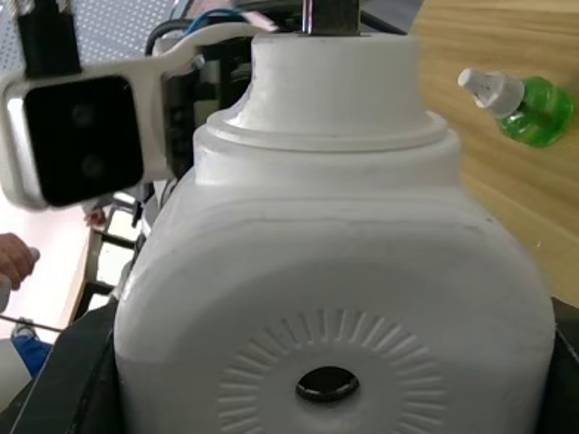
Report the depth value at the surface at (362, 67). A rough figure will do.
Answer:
Estimated at 7 cm.
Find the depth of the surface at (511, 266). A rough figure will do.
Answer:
About 7 cm from the camera.
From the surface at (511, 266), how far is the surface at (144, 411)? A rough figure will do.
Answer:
Roughly 5 cm in a straight line.
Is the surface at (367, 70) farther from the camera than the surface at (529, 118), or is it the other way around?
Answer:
The surface at (529, 118), I'd say.
